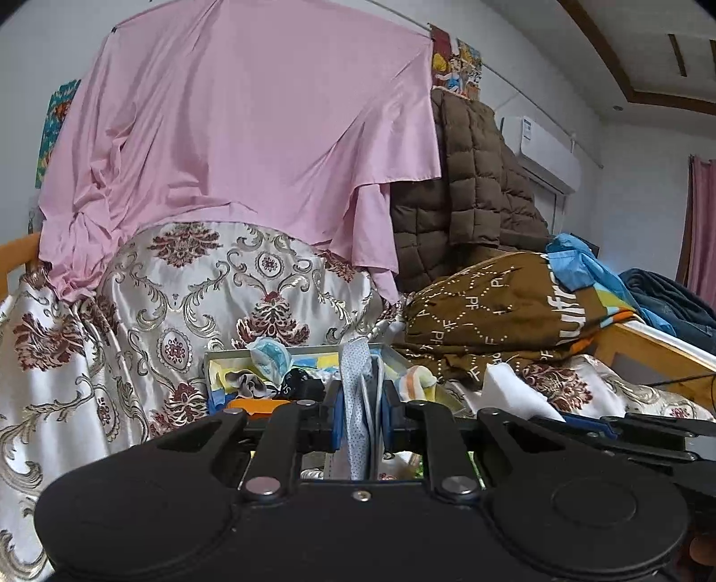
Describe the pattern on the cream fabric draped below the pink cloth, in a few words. Dark red floral motifs with scrolling vines
Any idea how far the dotted grey cloth at 355,402 is from the spot at pixel 201,271? Roughly is fine. Tell me briefly. Close to 57 cm.
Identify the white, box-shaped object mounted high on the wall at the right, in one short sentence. It is a wall-mounted air conditioner.
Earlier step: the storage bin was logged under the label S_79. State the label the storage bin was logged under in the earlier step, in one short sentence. The storage bin was logged under the label S_79.
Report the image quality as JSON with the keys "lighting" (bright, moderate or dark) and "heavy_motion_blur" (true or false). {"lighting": "moderate", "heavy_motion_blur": false}
